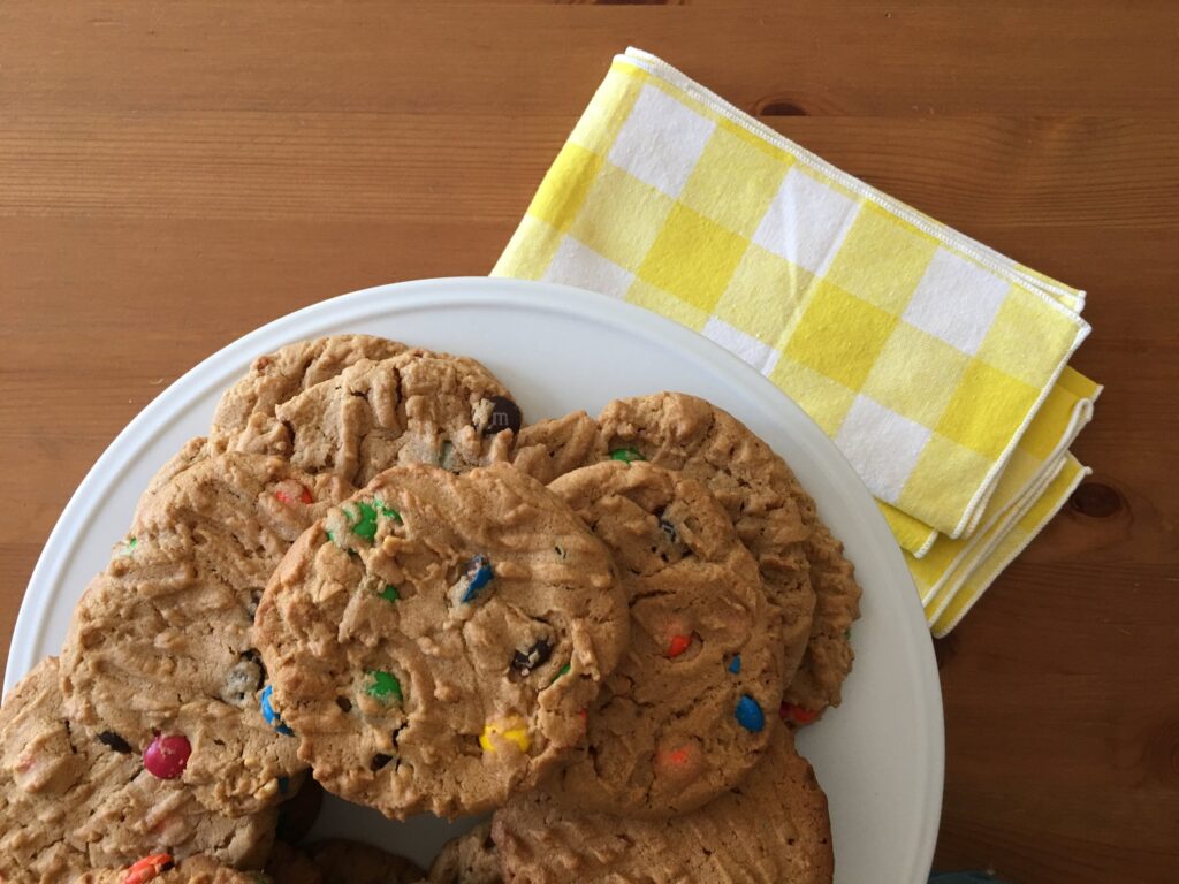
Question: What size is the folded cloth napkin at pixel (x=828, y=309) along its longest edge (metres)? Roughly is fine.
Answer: 0.22

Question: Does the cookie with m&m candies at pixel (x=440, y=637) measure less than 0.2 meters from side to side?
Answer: yep

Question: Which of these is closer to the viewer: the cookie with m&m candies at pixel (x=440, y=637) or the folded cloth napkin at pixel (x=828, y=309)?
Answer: cookie with m&m candies

